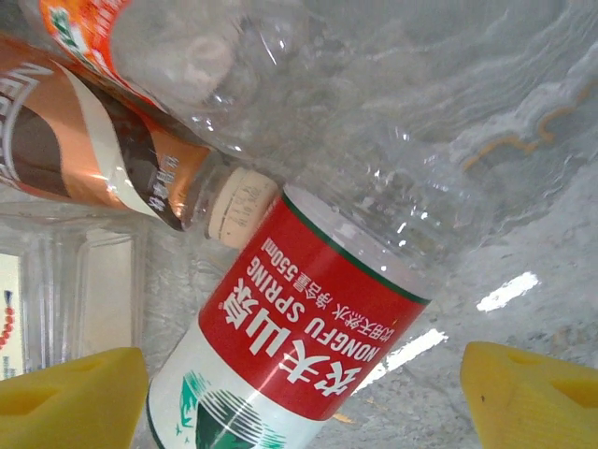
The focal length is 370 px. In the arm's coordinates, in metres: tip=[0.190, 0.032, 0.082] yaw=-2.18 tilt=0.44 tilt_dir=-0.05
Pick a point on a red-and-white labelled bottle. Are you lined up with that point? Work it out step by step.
Red-and-white labelled bottle: at (308, 347)
Going straight down, the gripper lands at: (312, 348)
Gap right in the picture ≈ -0.001 m
Gap up in the picture ≈ 0.000 m
Picture right, in the arm's axes = (cos(yaw), sin(yaw)) = (cos(-2.18), sin(-2.18)) = (-0.572, -0.820)
Picture up, in the arm's axes = (-sin(yaw), cos(yaw)) = (0.820, -0.572)
Move = gap right × picture right + gap up × picture up = -0.001 × (-0.572, -0.820) + 0.000 × (0.820, -0.572) = (0.001, 0.001) m
New position = tip + move = (0.190, 0.032) + (0.001, 0.001) = (0.191, 0.033) m
Length of the move = √(0.001² + 0.001²) = 0.001 m
Lined up (within 0.02 m)? 0.001 < 0.02, so yes
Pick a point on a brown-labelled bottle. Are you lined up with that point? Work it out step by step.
Brown-labelled bottle: at (85, 159)
Going straight down, the gripper lands at: (312, 348)
Gap right in the picture ≈ -0.083 m
Gap up in the picture ≈ 0.058 m
Picture right, in the arm's axes = (cos(yaw), sin(yaw)) = (cos(-2.18), sin(-2.18)) = (-0.572, -0.820)
Picture up, in the arm's axes = (-sin(yaw), cos(yaw)) = (0.820, -0.572)
Move = gap right × picture right + gap up × picture up = -0.083 × (-0.572, -0.820) + 0.058 × (0.820, -0.572) = (0.095, 0.035) m
New position = tip + move = (0.190, 0.032) + (0.095, 0.035) = (0.285, 0.067) m
Length of the move = √(0.095² + 0.035²) = 0.101 m
Lined up (within 0.02 m)? 0.101 ≥ 0.02, so no
